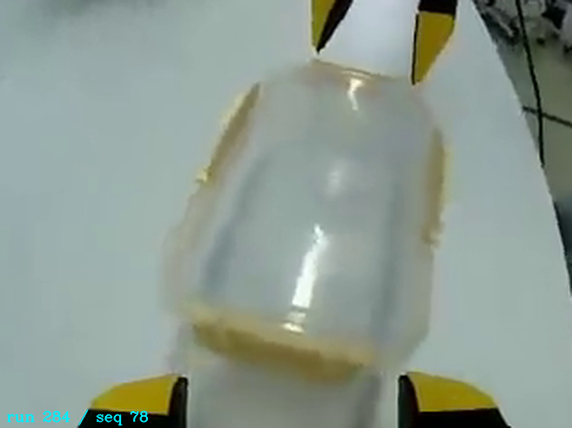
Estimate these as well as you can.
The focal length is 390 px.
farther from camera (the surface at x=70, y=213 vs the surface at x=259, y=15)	the surface at x=259, y=15
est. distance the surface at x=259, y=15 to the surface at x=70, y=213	35.5 cm
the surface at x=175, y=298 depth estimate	21.4 cm
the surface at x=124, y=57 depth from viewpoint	37.8 cm
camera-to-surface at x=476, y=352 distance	19.9 cm
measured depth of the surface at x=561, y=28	236.4 cm
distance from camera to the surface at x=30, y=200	24.9 cm
